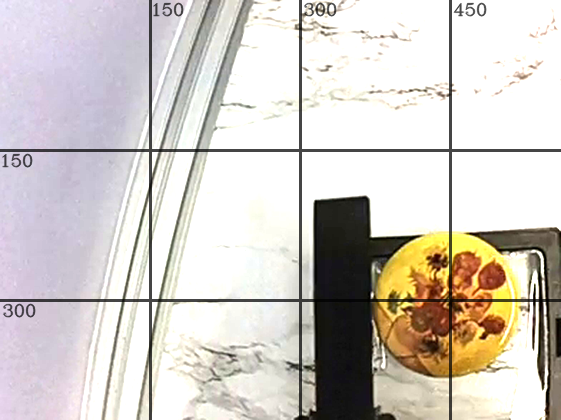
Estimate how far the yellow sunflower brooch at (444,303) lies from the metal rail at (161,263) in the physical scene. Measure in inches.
4.4 inches

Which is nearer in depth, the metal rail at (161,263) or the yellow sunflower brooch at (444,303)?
the yellow sunflower brooch

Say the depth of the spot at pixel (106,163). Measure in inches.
8.7 inches

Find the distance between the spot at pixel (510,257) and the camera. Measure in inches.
5.7 inches

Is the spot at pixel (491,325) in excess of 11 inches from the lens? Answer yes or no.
no

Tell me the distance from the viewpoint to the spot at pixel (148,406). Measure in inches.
7.1 inches

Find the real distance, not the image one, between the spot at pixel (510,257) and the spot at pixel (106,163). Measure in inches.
7.1 inches

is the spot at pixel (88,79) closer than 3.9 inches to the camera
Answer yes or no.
no

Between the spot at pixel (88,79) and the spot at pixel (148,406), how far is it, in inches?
5.5 inches

